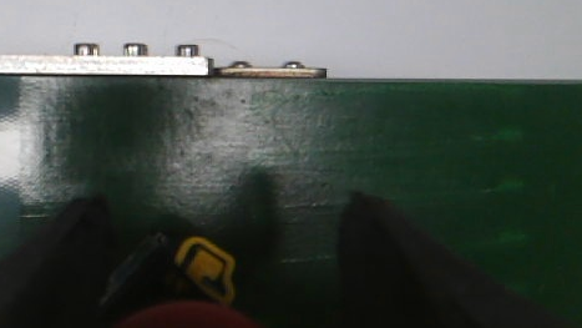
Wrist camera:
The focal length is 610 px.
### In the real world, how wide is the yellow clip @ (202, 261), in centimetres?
1.2 centimetres.

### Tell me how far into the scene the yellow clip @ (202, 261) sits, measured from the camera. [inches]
6.5 inches.

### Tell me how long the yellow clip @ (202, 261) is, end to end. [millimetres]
18 millimetres.

